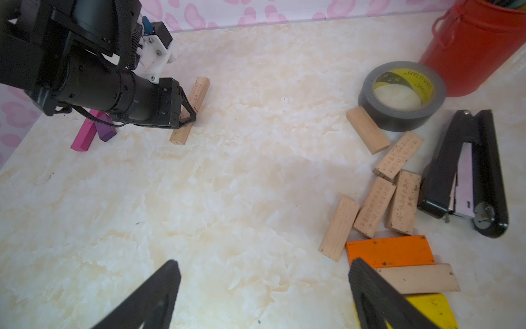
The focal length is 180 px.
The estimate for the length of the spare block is 7.6 centimeters.
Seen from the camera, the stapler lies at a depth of 22.6 centimeters.
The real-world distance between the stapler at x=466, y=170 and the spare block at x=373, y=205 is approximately 11.4 centimeters.
